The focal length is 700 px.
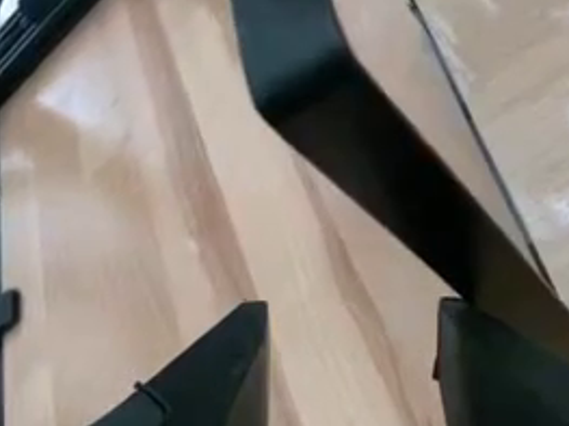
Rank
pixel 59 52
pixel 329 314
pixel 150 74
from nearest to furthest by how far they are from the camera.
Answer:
pixel 329 314
pixel 150 74
pixel 59 52

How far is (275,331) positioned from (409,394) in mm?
71

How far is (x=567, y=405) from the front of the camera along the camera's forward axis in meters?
0.069

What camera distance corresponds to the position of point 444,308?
103 mm

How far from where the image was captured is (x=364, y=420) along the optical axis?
0.825 ft

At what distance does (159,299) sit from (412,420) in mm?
159

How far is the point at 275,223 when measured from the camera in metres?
0.324

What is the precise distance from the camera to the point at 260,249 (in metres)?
0.323

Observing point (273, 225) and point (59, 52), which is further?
point (59, 52)

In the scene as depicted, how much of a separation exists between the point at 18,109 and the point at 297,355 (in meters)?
0.396

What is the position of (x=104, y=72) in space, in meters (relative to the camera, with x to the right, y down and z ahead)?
(-0.129, -0.101, 0.503)

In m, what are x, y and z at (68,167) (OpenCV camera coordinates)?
(-0.147, -0.031, 0.475)

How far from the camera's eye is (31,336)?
41.3cm

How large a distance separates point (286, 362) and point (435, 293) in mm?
70

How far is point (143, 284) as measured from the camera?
367 mm

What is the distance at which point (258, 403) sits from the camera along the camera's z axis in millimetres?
88

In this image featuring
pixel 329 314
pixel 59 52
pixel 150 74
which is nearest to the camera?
pixel 329 314

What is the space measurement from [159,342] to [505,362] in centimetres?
27.7

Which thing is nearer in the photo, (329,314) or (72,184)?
(329,314)

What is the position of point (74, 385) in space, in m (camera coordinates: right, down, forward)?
(-0.110, 0.091, 0.367)

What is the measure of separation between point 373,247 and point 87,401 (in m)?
0.174

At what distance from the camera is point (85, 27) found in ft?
1.841

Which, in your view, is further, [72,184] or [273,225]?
[72,184]
